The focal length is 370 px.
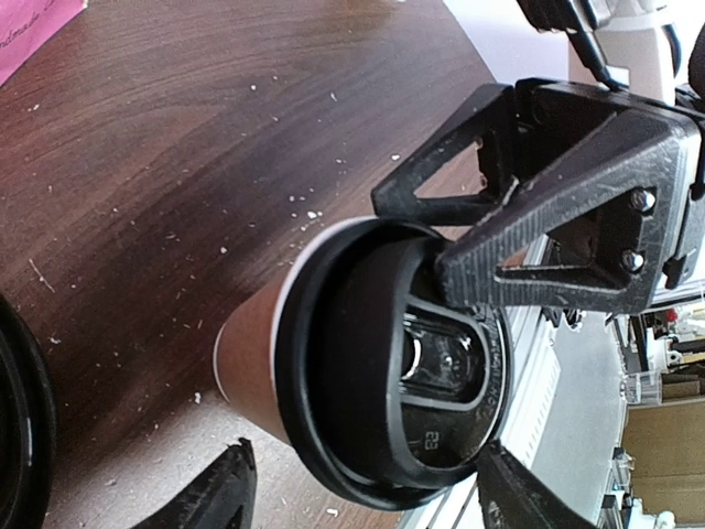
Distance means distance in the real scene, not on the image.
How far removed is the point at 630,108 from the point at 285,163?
181mm

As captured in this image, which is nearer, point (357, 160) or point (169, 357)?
point (169, 357)

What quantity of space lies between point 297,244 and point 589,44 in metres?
0.172

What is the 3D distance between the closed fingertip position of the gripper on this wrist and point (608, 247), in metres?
0.099

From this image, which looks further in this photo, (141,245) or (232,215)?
(232,215)

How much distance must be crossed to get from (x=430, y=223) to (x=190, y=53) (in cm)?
17.5

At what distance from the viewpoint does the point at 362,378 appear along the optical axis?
0.253 ft

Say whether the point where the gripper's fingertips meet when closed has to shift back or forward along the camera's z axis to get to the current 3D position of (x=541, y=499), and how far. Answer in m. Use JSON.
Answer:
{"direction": "back", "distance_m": 0.033}

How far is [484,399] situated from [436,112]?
317mm

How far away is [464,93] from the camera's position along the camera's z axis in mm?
409

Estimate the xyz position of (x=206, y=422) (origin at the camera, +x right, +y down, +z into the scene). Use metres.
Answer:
(-0.072, 0.067, 0.150)

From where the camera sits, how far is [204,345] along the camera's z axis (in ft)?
0.522

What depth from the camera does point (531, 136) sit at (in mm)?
141

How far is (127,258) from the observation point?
0.466 ft

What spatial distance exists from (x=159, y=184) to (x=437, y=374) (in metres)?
0.151

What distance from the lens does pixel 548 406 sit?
1.250 feet

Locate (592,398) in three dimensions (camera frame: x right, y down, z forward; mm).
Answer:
(380, 204, 512)

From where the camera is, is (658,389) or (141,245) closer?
(141,245)

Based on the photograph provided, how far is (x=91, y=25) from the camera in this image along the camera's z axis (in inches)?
5.38

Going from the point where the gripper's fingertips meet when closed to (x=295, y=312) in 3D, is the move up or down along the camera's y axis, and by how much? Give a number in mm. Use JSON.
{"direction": "up", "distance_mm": 44}

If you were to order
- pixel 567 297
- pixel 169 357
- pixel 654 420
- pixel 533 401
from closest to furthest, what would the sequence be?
pixel 567 297 < pixel 169 357 < pixel 533 401 < pixel 654 420

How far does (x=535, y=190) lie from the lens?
0.087 m

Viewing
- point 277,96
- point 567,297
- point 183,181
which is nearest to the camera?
point 567,297

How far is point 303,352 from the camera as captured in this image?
8.0 cm

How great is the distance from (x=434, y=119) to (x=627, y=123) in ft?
0.926

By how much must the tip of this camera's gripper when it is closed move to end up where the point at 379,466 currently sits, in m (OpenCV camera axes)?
(0.003, -0.007, -0.014)

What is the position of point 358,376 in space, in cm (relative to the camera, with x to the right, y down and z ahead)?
(-0.1, 2.2, 7.8)
